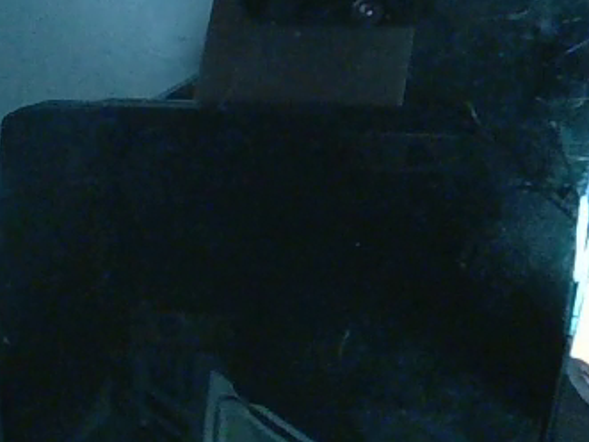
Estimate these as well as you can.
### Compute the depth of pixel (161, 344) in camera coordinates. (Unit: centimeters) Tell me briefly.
About 8.4 cm from the camera.

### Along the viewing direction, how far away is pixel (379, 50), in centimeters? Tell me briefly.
It's about 7.1 cm away.

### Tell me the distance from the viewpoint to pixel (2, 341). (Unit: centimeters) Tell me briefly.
8.3 cm.

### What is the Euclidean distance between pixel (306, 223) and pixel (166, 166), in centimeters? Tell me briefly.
1.7 cm or so.

